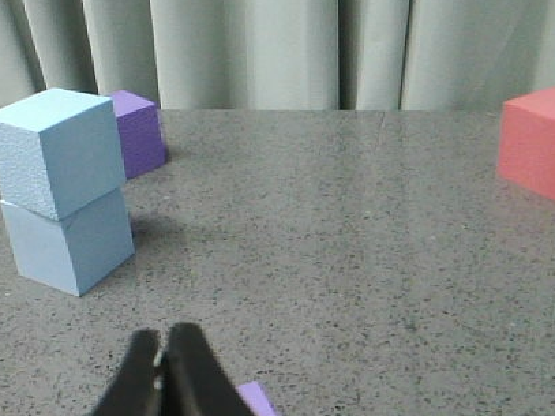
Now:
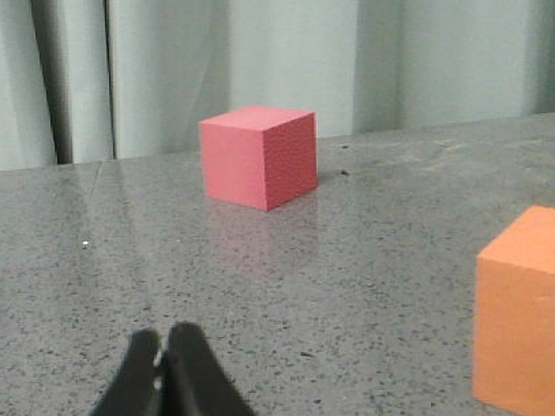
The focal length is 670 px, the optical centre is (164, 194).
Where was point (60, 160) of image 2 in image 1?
[343, 101]
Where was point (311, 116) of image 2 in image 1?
out of view
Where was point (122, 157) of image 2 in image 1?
[407, 109]
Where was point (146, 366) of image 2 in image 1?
on the gripper
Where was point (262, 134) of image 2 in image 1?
out of view
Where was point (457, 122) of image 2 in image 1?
out of view
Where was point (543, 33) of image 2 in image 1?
out of view
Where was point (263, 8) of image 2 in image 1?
out of view
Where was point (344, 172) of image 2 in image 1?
out of view
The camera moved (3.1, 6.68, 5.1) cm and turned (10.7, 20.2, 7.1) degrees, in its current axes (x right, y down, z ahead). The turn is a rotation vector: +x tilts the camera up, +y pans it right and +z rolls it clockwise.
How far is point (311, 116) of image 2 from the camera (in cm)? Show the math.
Match in image 1: out of view, so can't triangulate
Depth by eye ≈ 48.9 cm
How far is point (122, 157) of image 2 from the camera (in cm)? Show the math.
Match in image 1: (407, 109)
Lens distortion: small
Corrected for the turn = (407, 109) rotated by (-10.7, -20.2, -7.1) degrees = (156, 224)
Parallax in y = 224 - 157 = 67 px
Pixels from centre = 224 - 194 = 30 px
Depth = (focal length * move down - pixels from centre * move ahead) / parallax = (670 * 6.68 - 30 * 5.1) / 67 = (4475.6 - 153) / 67 = 4322.6 / 67 = 64.5 cm
